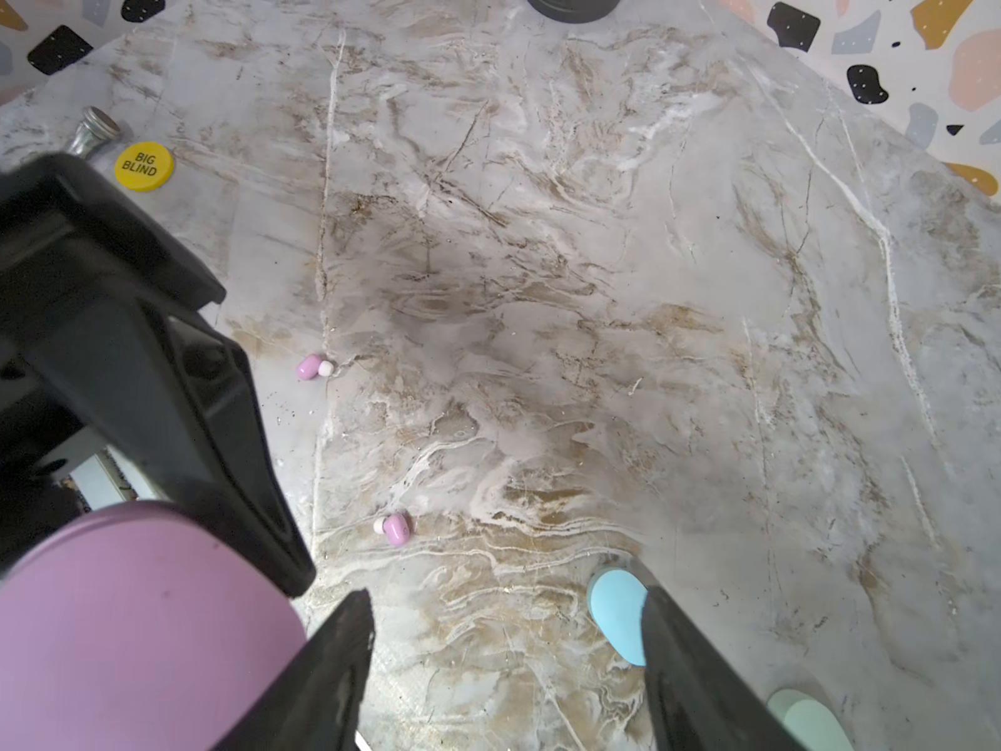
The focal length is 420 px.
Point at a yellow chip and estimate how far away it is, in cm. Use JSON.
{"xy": [146, 160], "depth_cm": 39.6}
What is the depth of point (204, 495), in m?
0.095
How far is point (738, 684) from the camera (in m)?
0.067
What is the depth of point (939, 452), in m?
0.344
